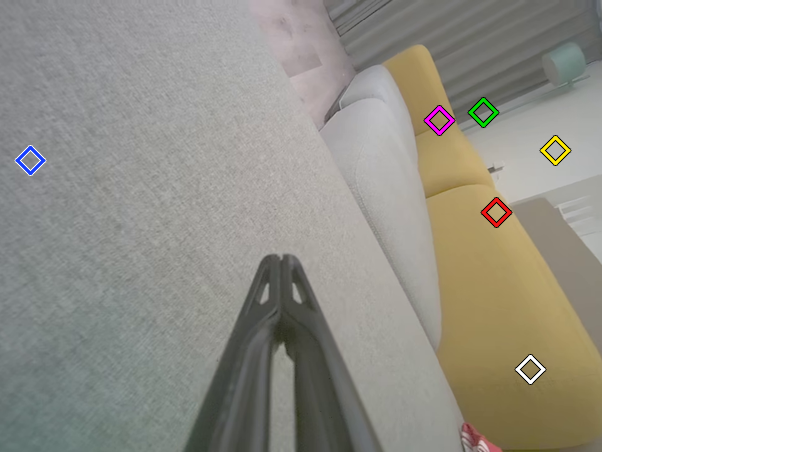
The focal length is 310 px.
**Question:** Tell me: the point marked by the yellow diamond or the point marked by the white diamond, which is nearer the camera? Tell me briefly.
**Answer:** Looks like the point marked by the white diamond.

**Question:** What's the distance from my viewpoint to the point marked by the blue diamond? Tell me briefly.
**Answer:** The depth is 11 cm.

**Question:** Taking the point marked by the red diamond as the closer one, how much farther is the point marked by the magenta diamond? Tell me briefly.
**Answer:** Just about 130 cm.

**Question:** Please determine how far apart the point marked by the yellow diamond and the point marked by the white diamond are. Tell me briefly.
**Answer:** Around 190 cm, point to point.

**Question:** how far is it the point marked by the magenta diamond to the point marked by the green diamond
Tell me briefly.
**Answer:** The distance is about 106 cm.

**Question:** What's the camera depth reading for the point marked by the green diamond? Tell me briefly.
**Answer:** The camera is 332 cm from the point marked by the green diamond.

